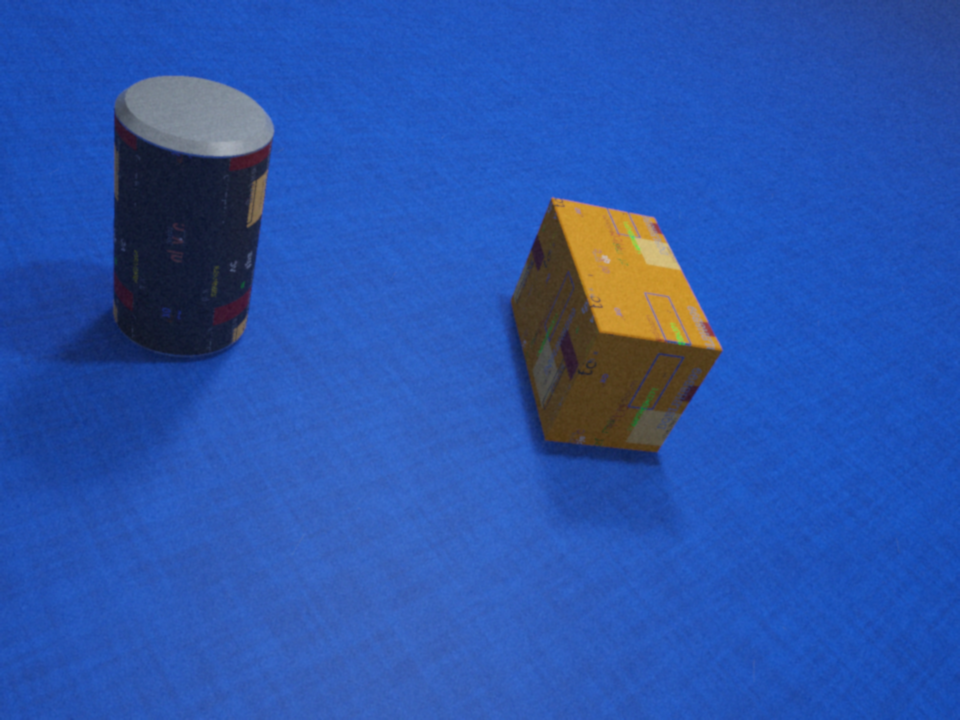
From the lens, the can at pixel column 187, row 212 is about 35 cm away.
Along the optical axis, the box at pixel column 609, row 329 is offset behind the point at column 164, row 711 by 11 cm.
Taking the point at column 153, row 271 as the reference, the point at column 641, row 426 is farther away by 7 cm.
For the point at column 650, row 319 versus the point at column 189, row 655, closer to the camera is the point at column 189, row 655.
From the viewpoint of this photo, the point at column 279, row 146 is 59 cm away.
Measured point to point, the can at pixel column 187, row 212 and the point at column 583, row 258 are 20 cm apart.
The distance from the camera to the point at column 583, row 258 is 44 cm.
